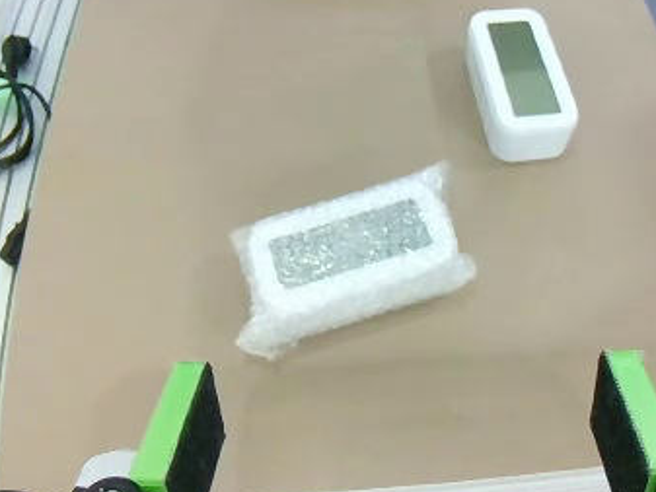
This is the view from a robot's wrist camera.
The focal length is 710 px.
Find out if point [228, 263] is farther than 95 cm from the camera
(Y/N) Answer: N
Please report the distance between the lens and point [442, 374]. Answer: Point [442, 374] sits about 49.5 cm away.
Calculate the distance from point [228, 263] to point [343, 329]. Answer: About 10.4 cm apart.
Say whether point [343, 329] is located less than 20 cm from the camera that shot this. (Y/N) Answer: N
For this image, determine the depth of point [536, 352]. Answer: Around 49.7 cm.
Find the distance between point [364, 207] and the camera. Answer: It's 49.9 cm away.
